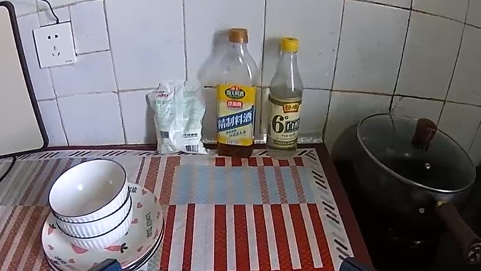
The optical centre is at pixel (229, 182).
Q: Output the position of the yellow-labelled bottle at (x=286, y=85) relative to the camera: x, y, z in mm, axes x right, y down, z forward.
A: (109, -185, 602)
Q: Give three numbers, x, y, z, in mm: the position of the wall socket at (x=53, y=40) relative to the camera, with axes x right, y down, z forward.
A: (-354, -291, 568)
